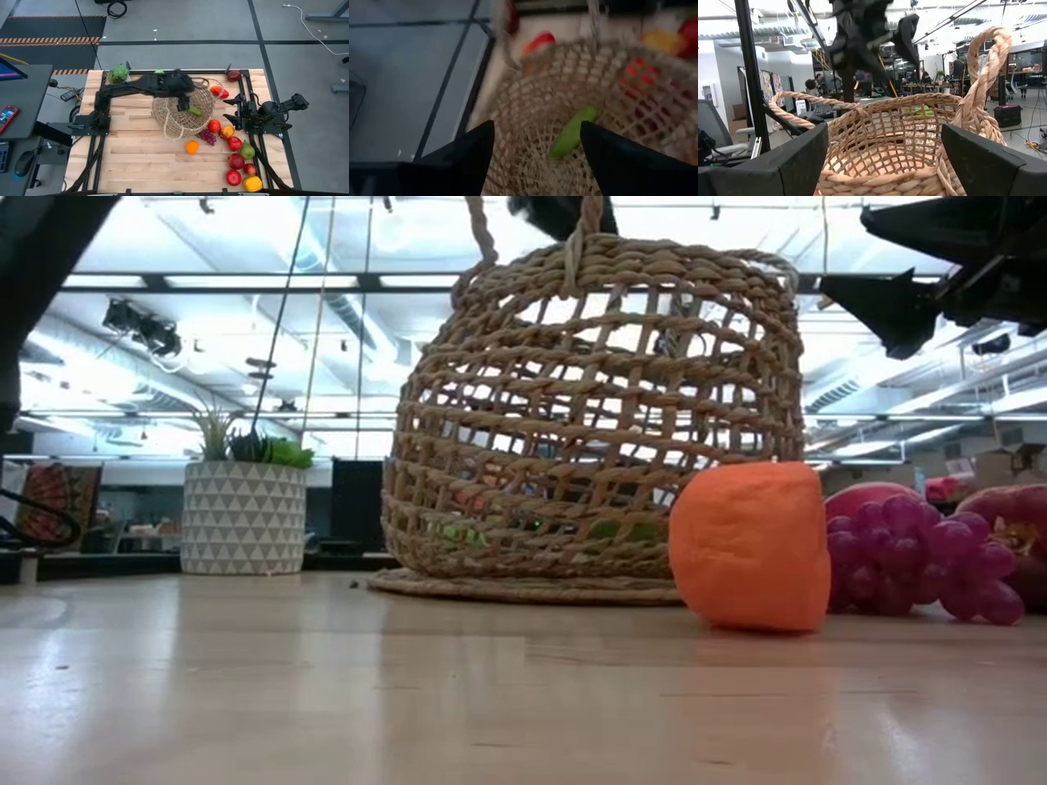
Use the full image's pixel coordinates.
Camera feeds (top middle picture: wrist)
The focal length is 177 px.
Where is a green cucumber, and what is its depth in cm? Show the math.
Pixel: (572, 131)
Edges: (556, 158), (592, 105)
Apparent span = sqrt((592 - 556)^2 + (158 - 105)^2) = 64 px
Actual span: about 12.6 cm
Distance from the camera = focal length * actual span / apparent span = 177 * 12.6 / 64 = 34.8 cm
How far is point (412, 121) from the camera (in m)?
1.578
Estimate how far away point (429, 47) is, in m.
1.836
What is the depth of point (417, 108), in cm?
161.0
